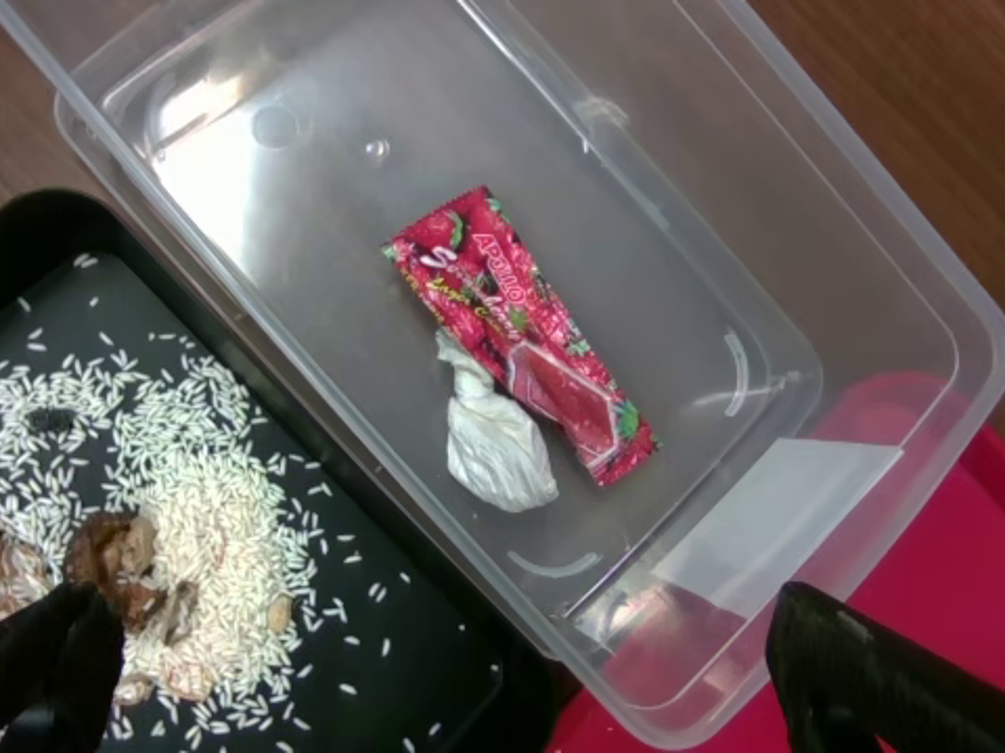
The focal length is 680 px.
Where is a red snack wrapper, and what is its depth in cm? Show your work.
Pixel: (459, 254)
Edges: (430, 214), (632, 467)
Apparent size = √((632 − 430)² + (467 − 214)²) = 324 px
Real size ≈ 13.4 cm
Depth = focal length × real size ÷ apparent size = 680 × 13.4 ÷ 324 = 28.1 cm
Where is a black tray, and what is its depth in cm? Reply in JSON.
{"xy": [459, 678], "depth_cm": 27.7}
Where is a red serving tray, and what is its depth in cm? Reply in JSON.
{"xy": [991, 584], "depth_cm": 32.5}
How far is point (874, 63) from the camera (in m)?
0.357
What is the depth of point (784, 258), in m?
0.288
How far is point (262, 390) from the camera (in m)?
0.274
